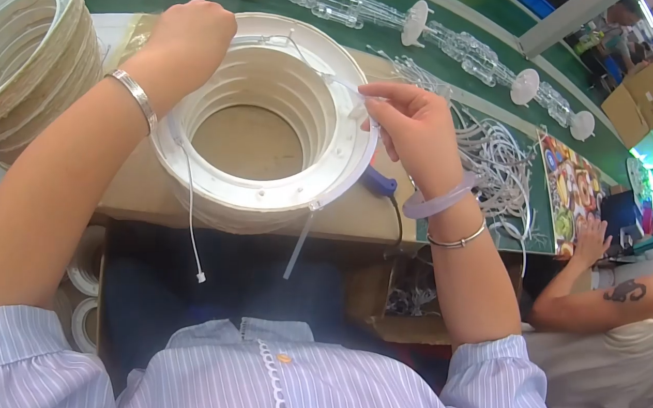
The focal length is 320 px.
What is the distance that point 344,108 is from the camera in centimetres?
33.2

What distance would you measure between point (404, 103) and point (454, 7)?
67.3cm

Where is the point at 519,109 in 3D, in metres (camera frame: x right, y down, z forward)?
(0.503, -0.249, 0.695)

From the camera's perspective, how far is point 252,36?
0.31 m

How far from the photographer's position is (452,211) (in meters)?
0.26

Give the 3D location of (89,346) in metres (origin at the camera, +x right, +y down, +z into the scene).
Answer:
(-0.794, 0.469, 0.766)

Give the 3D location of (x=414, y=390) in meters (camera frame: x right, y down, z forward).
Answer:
(0.073, 0.150, 0.220)

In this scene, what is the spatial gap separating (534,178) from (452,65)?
323mm

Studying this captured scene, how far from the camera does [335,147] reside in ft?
1.02

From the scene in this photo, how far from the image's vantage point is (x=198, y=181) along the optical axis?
0.26 m

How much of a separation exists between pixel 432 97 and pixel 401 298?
33.59 inches

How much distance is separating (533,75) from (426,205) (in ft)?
2.09

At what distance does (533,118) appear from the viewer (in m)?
0.72

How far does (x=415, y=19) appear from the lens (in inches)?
20.72

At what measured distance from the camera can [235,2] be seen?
48.5 centimetres

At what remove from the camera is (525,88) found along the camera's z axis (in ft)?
2.10
